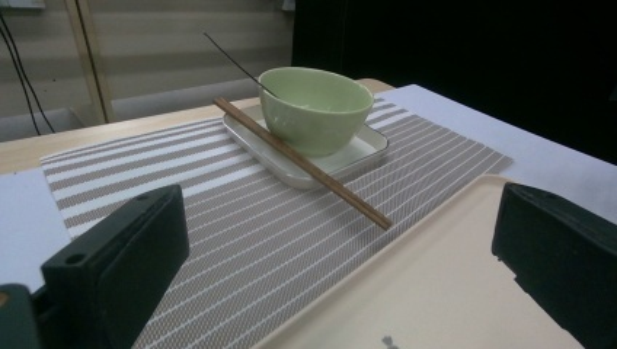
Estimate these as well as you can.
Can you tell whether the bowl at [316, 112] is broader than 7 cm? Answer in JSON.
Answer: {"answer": true}
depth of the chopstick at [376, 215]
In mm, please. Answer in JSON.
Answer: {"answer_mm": 242}
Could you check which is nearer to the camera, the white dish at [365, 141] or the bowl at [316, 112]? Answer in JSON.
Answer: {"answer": "bowl"}
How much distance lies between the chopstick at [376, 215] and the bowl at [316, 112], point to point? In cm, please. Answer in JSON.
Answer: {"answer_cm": 10.3}
